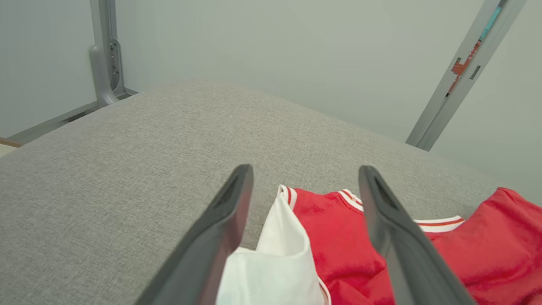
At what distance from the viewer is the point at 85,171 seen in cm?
25.6

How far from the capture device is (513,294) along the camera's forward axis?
0.591ft

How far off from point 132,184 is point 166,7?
72.0 cm

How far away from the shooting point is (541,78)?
0.55 meters

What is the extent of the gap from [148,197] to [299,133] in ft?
0.70

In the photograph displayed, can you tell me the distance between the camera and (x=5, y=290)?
0.17 meters

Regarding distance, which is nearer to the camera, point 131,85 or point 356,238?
point 356,238

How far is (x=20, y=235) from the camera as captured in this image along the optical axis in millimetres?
197

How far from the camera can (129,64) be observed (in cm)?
92.6

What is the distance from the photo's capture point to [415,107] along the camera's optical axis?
686mm

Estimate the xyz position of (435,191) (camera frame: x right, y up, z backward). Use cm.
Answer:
(21.4, -5.1, -32.3)

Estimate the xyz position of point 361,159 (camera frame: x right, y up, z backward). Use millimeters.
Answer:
(124, -10, -351)

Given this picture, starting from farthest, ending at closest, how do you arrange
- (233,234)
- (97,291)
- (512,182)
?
(512,182) > (97,291) > (233,234)

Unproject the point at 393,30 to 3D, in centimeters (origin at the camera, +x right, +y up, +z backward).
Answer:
(29.6, 29.7, -62.1)

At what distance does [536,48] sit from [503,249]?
0.60 meters

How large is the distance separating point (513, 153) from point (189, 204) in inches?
32.96

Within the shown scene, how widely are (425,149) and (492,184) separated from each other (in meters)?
0.36

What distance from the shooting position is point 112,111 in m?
0.36

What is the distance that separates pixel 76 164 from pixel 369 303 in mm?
282

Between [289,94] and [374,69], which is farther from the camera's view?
[289,94]

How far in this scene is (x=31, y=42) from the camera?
62.3 cm

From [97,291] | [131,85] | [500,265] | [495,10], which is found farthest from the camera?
[131,85]

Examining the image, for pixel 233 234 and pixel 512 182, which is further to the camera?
pixel 512 182
